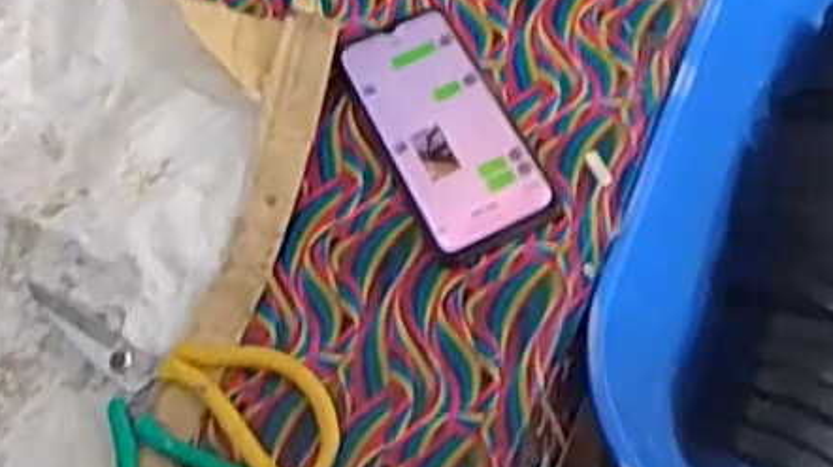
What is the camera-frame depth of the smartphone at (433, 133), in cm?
61.9
